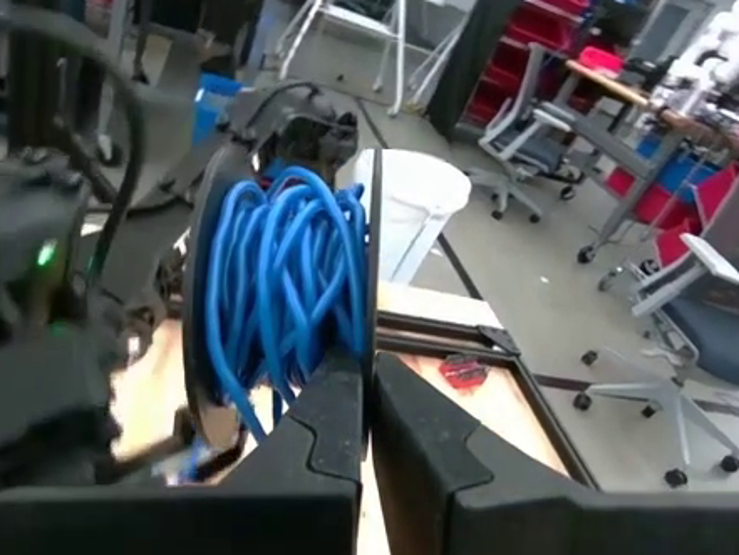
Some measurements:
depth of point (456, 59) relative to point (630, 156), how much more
4.1ft
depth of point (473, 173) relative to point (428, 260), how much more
3.5ft
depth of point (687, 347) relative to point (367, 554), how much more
4.9ft
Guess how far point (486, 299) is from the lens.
9.1ft
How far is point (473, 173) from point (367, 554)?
11.9ft
